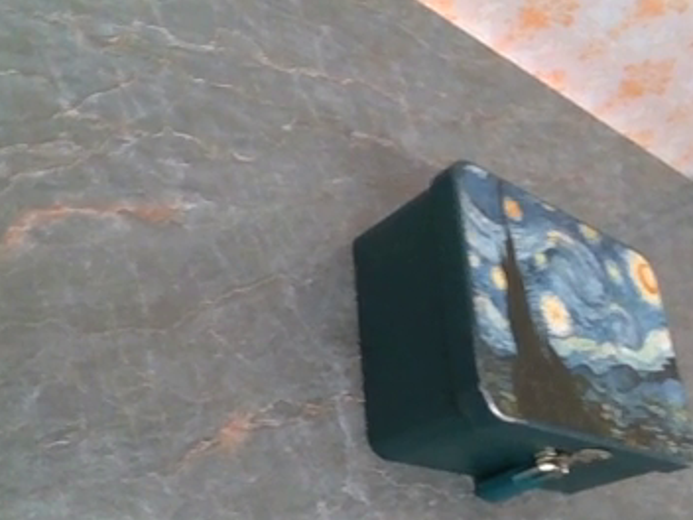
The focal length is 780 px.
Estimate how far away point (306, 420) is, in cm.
34.5
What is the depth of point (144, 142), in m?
0.343
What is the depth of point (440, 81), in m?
0.526
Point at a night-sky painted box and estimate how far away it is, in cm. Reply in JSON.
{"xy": [520, 359], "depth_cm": 33.4}
